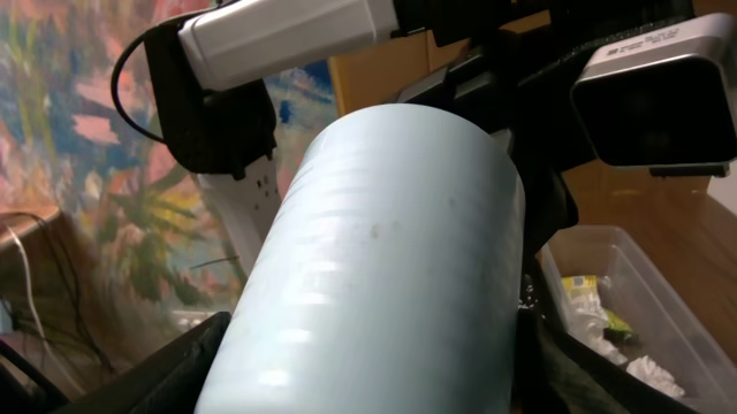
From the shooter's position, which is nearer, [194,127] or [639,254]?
[194,127]

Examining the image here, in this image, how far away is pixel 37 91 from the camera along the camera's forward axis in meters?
1.09

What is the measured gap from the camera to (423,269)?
73mm

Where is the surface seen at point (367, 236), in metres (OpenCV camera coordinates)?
(0.001, 0.006, 0.076)

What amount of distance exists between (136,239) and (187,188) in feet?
1.14

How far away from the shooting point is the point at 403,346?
0.210 ft

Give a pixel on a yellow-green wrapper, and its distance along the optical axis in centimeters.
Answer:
(576,286), 59.8 centimeters

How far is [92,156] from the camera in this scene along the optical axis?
1.18m

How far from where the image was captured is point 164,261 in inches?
53.38

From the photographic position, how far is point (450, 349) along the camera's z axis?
68 millimetres

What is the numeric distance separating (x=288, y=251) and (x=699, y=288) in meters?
0.77

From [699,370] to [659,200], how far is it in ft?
1.75

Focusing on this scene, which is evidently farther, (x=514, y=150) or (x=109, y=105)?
(x=109, y=105)

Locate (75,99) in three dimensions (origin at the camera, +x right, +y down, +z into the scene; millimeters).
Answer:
(-852, -311, 1088)

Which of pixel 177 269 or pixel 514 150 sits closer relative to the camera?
pixel 514 150

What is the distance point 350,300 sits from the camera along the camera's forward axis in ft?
0.22

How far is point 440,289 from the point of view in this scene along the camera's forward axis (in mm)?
72
